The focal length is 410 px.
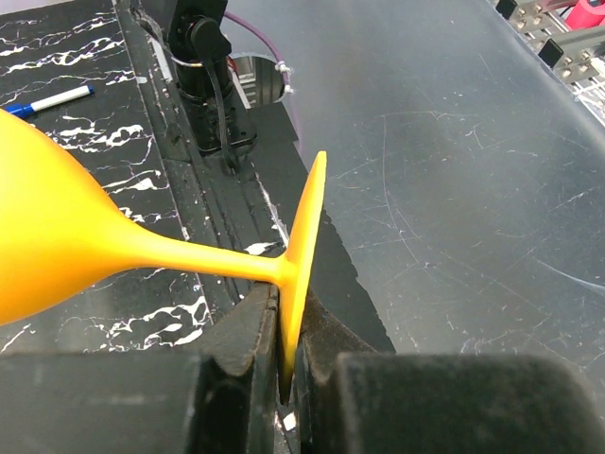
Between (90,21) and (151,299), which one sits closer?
(151,299)

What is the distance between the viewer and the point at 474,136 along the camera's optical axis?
0.509 meters

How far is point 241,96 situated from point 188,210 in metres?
0.171

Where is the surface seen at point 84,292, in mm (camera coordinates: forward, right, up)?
(381, -208, -63)

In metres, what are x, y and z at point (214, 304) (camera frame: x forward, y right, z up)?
(0.388, -0.085, -0.074)

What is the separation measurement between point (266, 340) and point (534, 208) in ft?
1.538

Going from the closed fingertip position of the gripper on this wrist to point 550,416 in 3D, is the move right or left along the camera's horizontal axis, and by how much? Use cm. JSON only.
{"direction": "right", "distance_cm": 2.6}

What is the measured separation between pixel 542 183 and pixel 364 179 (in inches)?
8.33

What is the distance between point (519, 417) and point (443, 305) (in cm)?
39.6

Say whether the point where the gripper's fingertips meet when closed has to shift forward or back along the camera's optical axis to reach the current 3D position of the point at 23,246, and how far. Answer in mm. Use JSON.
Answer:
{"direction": "back", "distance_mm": 42}

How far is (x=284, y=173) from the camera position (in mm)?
459

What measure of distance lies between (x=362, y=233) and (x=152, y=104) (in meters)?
0.301

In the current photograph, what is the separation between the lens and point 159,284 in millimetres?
391

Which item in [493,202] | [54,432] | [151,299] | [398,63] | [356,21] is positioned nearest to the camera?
[54,432]

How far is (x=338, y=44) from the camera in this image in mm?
570

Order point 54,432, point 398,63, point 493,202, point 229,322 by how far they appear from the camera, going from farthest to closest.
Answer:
point 398,63 → point 493,202 → point 229,322 → point 54,432

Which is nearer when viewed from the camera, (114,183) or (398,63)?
(114,183)

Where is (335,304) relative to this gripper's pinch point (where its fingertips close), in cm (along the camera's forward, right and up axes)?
(24.4, 3.8, -5.5)

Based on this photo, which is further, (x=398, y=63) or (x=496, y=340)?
(x=398, y=63)

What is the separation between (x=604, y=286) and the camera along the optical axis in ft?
1.403

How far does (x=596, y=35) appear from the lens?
0.587m

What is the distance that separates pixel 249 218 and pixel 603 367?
1.219ft

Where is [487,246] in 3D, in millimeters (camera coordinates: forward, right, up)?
(438, 196, -21)

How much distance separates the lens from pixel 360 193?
45.6cm

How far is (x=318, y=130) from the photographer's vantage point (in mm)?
494

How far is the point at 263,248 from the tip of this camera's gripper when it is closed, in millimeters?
272

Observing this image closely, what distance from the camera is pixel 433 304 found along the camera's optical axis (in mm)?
402
